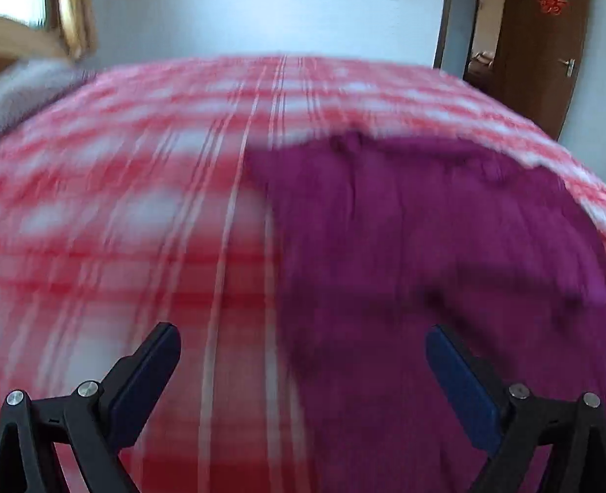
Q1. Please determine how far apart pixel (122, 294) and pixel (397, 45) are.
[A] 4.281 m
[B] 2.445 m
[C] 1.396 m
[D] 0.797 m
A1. [B] 2.445 m

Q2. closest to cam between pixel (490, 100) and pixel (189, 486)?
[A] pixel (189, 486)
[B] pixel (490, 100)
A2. [A] pixel (189, 486)

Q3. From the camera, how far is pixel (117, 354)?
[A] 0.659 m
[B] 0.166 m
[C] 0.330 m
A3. [B] 0.166 m

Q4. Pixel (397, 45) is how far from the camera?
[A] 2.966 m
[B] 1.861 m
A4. [B] 1.861 m

